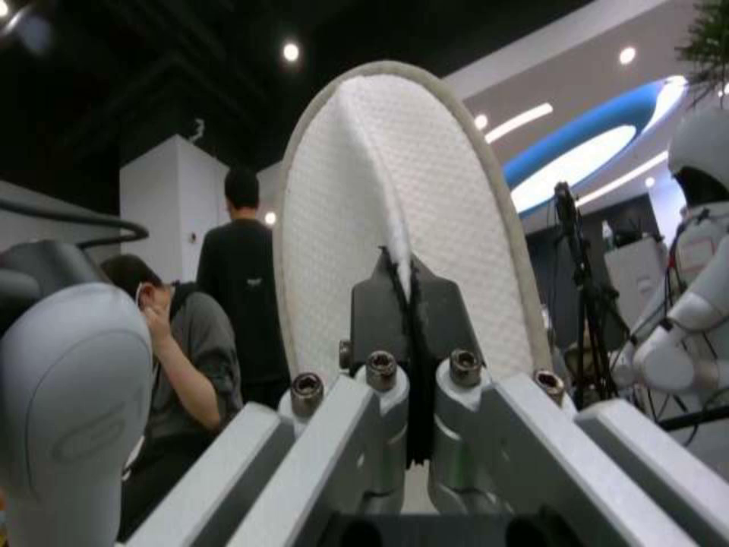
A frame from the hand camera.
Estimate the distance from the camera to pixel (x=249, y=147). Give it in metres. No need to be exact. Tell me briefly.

About 4.3 m from the camera.

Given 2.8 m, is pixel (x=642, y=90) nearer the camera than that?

no

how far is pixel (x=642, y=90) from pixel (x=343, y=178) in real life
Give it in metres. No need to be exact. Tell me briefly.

approx 5.1 m

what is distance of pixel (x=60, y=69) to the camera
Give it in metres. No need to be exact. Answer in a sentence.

That's 3.3 m.

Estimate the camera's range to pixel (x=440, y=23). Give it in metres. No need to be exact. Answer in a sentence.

That's 3.5 m.

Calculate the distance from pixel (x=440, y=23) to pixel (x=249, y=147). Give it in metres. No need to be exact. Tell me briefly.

Estimated: 2.3 m.

